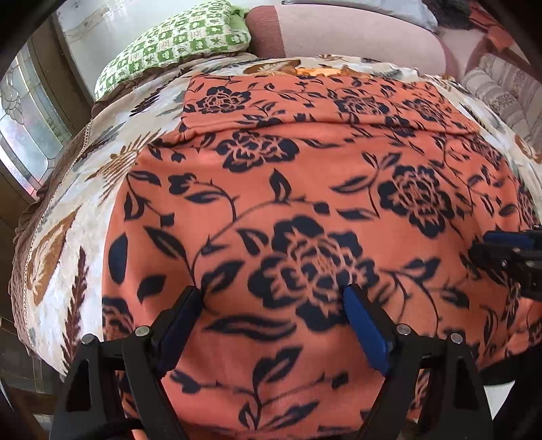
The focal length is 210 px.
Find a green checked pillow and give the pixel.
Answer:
(176, 41)

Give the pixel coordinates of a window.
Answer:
(27, 129)

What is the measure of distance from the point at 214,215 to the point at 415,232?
135mm

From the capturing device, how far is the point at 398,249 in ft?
0.360

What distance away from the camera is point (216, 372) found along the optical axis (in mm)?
90

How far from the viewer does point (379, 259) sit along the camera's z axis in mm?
109

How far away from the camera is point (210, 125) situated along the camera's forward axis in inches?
7.37

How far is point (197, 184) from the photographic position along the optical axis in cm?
14.8

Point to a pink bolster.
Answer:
[356,37]

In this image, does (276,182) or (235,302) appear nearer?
(235,302)

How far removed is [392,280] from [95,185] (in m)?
0.327

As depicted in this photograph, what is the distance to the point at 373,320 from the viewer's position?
0.245 ft

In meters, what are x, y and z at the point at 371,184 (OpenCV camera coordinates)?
(0.074, -0.034, 0.135)

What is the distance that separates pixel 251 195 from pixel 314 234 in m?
0.050

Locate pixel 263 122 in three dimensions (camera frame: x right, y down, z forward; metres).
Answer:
(-0.007, -0.109, 0.186)

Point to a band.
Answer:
(305, 102)

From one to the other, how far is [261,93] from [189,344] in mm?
275

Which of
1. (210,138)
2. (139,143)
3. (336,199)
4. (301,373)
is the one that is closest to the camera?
(301,373)

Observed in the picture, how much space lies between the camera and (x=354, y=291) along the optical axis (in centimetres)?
9.5

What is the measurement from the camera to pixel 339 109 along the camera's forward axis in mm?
193
